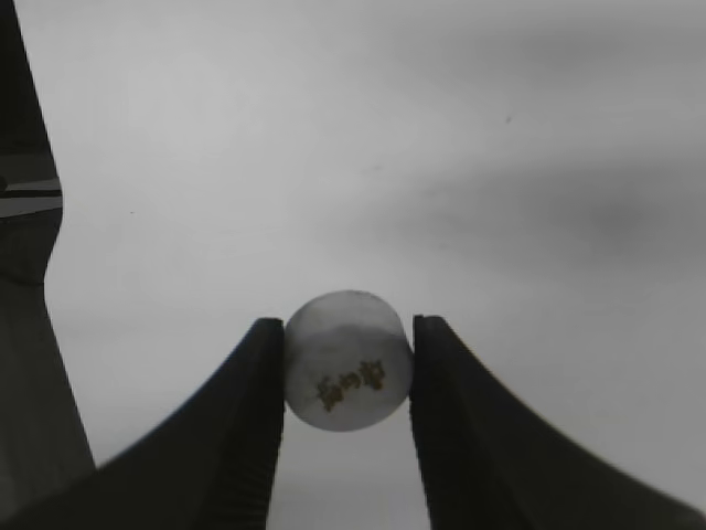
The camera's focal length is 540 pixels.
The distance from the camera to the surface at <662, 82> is 8.9 inches.
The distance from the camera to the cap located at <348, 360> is 4.4 inches.
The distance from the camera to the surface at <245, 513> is 3.0 inches.
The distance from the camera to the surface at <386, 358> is 4.4 inches.
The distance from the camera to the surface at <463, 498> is 3.0 inches.
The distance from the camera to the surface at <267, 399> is 3.7 inches.
